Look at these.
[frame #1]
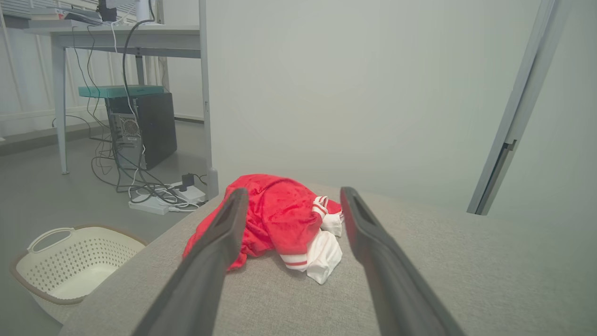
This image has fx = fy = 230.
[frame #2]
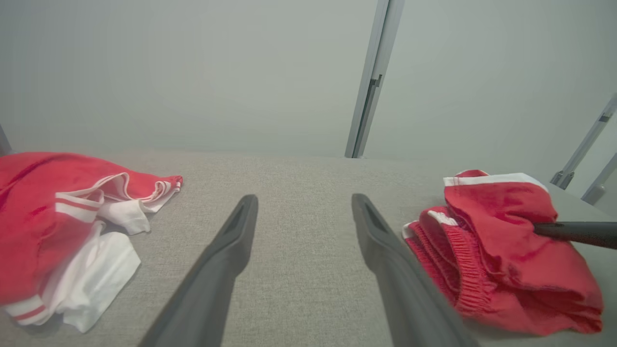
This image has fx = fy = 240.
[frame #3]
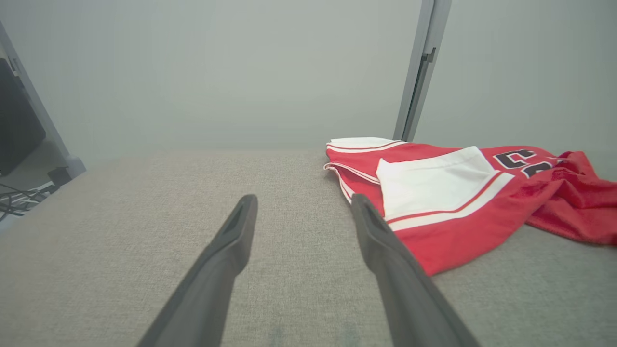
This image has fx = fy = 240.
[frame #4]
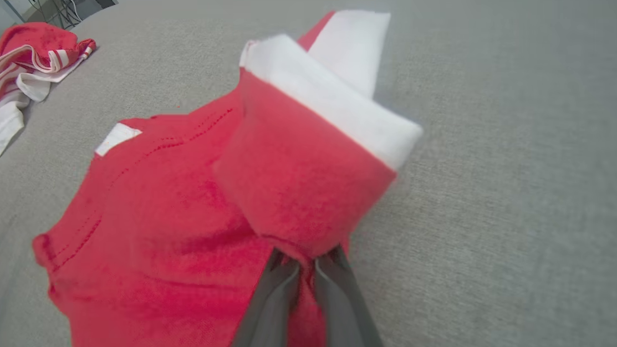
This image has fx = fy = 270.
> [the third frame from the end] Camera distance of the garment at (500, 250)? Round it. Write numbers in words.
twenty centimetres
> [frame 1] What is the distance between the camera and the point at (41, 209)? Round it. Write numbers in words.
one hundred six centimetres
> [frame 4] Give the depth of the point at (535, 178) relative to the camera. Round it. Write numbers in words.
fourteen centimetres
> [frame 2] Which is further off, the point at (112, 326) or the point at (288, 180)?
the point at (288, 180)
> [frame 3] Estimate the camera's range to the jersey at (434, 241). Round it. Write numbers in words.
twenty centimetres
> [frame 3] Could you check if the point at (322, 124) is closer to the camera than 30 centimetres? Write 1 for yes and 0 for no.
0
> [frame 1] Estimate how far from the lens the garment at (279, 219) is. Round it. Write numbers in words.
thirty-three centimetres
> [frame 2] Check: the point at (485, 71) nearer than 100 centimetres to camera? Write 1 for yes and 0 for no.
1
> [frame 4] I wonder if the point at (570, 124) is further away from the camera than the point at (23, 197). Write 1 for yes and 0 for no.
0
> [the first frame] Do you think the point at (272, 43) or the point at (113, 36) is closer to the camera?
the point at (272, 43)
